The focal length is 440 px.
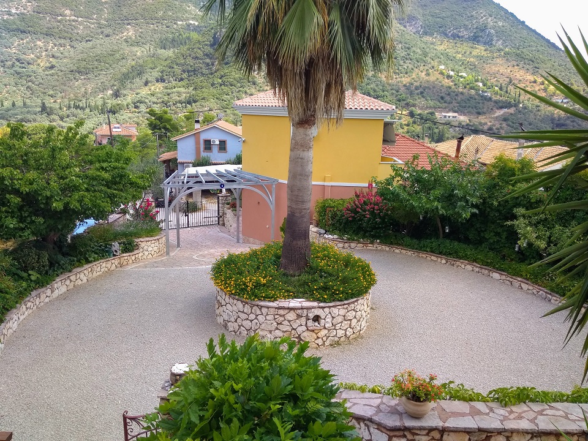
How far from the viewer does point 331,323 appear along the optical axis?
30.8 ft

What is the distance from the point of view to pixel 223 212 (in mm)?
24953

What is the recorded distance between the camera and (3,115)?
4841cm

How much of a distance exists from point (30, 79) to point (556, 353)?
212 ft

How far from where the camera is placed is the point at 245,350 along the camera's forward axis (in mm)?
4484

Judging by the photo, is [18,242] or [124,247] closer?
[18,242]

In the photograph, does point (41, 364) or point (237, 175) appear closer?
point (41, 364)

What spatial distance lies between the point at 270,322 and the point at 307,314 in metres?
0.81

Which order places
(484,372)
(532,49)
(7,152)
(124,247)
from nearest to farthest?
(484,372) → (7,152) → (124,247) → (532,49)

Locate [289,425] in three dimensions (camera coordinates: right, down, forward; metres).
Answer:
(-0.04, 1.68, 3.60)

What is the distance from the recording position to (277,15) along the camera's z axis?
8305mm

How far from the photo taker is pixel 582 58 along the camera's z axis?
3932 mm

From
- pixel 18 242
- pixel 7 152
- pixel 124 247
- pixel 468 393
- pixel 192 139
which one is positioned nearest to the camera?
pixel 468 393

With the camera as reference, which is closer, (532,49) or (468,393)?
(468,393)

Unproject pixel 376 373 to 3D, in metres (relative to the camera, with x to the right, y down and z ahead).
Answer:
(1.53, 2.85, 8.17)

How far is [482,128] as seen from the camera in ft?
125

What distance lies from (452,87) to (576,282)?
3615 cm

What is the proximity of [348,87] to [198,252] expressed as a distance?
1016 centimetres

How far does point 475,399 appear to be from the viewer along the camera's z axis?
6027mm

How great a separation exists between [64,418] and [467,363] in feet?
23.4

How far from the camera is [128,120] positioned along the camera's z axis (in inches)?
2191

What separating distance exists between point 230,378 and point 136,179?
9.62 meters

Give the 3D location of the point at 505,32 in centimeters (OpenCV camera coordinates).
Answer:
(2544, -2263, 5303)
